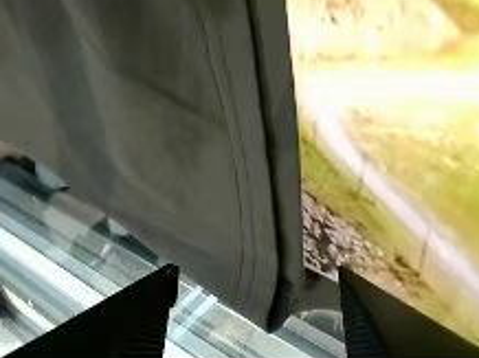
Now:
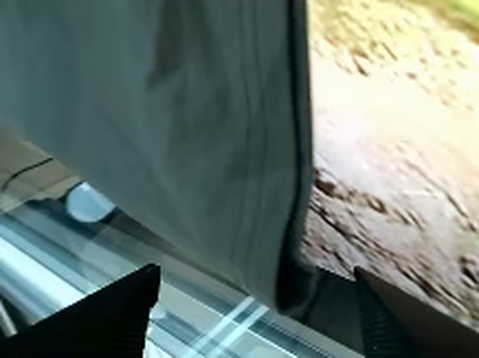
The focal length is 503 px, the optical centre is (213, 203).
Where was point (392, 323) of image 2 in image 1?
on the gripper
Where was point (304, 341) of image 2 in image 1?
[312, 342]
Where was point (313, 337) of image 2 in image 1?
[321, 339]
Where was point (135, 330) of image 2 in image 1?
on the gripper
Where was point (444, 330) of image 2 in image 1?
on the gripper
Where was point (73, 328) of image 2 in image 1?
on the gripper
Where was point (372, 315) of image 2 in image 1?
on the gripper
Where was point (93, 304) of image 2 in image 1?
on the gripper
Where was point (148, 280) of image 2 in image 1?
on the gripper
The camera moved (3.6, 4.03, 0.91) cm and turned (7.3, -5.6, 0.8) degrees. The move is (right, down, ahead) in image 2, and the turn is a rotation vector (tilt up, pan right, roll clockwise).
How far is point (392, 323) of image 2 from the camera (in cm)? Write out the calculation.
Same point in image 1: it moves with the camera, so can't triangulate
Depth: about 13.2 cm
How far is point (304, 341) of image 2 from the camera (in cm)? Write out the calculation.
Same point in image 1: (312, 342)
Lens distortion: small
Without the rotation = (312, 342) rotated by (-7.3, 5.6, -0.8) degrees = (373, 417)
Disparity in y = 417 - 341 = 76 px
Pixels from centre = 417 - 203 = 214 px
Depth = (focal length * move down - pixels from centre * move ahead) / disparity = (503 * 4.03 - 214 * 0.91) / 76 = (2027.09 - 194.74) / 76 = 1832.35 / 76 = 24.1 cm
